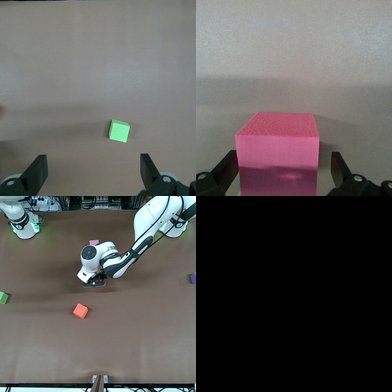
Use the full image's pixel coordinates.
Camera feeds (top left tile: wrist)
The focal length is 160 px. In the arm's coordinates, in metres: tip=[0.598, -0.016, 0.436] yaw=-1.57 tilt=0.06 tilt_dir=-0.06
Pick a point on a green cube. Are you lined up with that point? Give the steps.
Green cube: pixel (119, 131)
Spot straight below the gripper: (100, 108)
Error right in the image ~ 0.066 m
Error up in the image ~ -0.074 m
Image right, in the arm's axes = (cos(yaw), sin(yaw)) = (cos(-1.57), sin(-1.57)) = (0.001, -1.000)
Image up, in the arm's axes = (-sin(yaw), cos(yaw)) = (1.000, 0.001)
Move = error right * image right + error up * image up = 0.066 * (0.001, -1.000) + (-0.074) * (1.000, 0.001) = (-0.074, -0.066) m
New position = tip + move = (0.598, -0.016) + (-0.074, -0.066) = (0.524, -0.082) m
Length of the move = sqrt((-0.074)**2 + (-0.066)**2) = 0.099 m
Lined up (within 0.02 m)? 0.099 >= 0.02, so no
